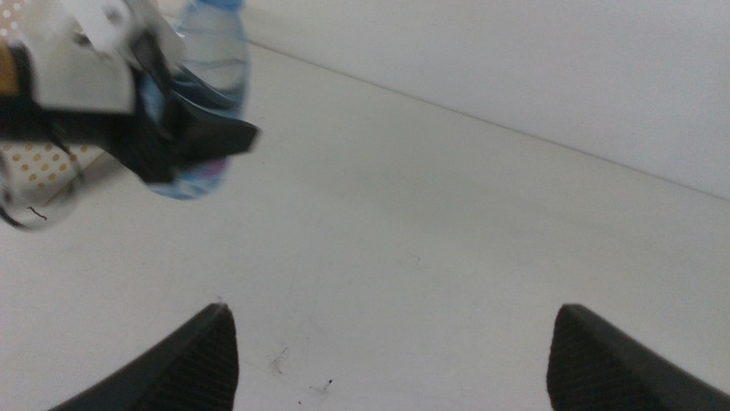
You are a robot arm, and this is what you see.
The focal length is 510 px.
| vertical TCP jog to the bottle at (x=211, y=79) in wrist frame (millimeters; use signs: + is up) | 35 |
| TCP to the bottle at (x=211, y=79) along tool axis (millimeters) | 234 |
| sideways move to the bottle at (x=211, y=79) (millimeters; positive means right) | -104 |
